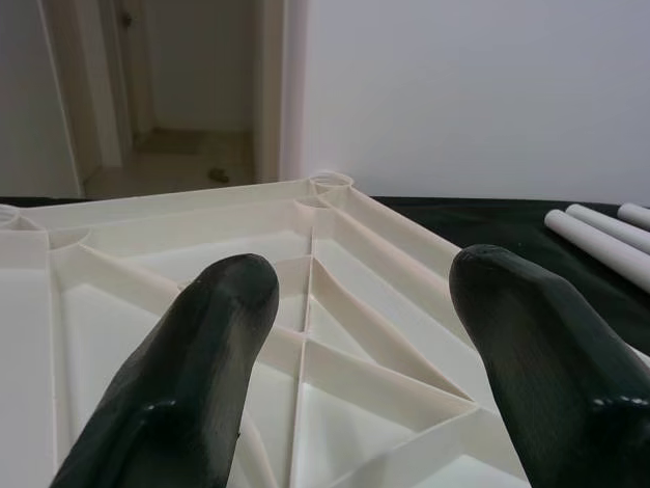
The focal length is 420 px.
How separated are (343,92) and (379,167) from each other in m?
0.105

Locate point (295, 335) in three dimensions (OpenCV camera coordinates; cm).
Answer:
(-1.7, 5.3, 24.5)

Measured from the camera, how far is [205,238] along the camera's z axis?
0.382 meters

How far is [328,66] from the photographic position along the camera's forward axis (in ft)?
1.547

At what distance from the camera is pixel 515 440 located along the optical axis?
0.076 metres

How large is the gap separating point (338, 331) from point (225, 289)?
0.212 meters

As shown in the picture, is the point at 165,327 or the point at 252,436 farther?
the point at 252,436

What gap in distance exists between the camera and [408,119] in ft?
1.682

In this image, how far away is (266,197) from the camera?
442 millimetres

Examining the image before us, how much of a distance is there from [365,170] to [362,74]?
0.380 ft

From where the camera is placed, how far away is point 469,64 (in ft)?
1.615

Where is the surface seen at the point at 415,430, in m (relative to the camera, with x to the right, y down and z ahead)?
(0.046, 0.094, 0.212)

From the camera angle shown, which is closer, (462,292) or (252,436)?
(462,292)

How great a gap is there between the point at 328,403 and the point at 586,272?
0.333 metres

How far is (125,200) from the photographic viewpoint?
1.250ft

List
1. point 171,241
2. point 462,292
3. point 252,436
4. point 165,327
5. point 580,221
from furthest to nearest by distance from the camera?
point 580,221 > point 171,241 > point 252,436 > point 462,292 > point 165,327

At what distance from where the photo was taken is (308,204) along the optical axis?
1.447 feet

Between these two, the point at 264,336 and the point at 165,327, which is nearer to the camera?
the point at 165,327

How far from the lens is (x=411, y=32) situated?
466mm

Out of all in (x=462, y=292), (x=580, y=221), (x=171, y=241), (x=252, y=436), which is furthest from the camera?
(x=580, y=221)

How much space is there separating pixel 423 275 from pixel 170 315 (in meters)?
0.290

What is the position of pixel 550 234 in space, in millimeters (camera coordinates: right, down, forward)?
(273, -12, 502)

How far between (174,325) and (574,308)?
0.063m
